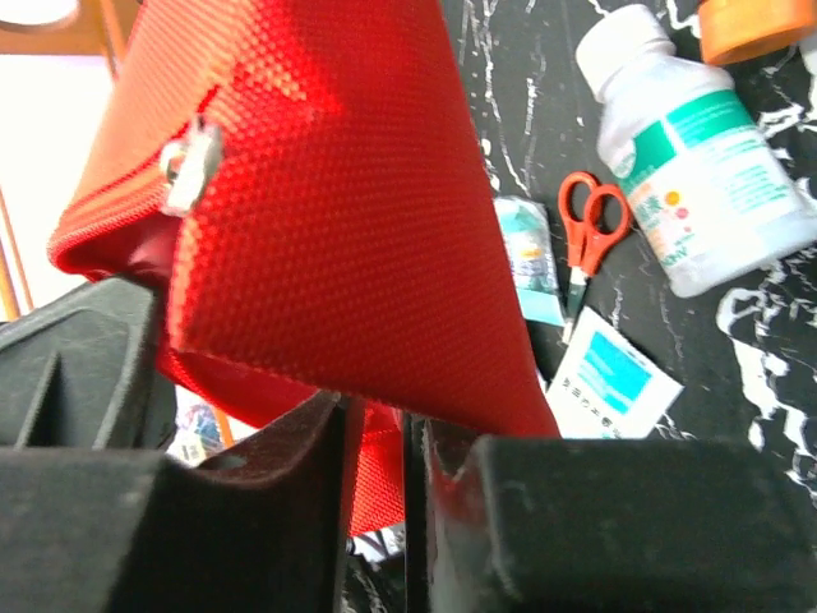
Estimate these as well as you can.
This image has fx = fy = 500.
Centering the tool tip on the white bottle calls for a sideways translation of 9.8 centimeters right.
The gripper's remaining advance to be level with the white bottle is 5.1 centimeters.
